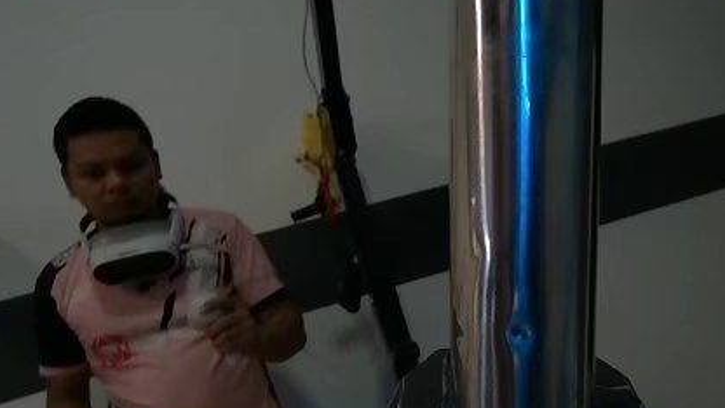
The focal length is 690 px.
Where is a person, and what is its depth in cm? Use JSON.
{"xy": [162, 372], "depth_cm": 114.1}
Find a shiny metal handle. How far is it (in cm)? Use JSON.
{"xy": [523, 182], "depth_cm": 7.1}
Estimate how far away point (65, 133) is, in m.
1.122
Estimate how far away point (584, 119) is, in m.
0.072
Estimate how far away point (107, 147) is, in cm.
111.7
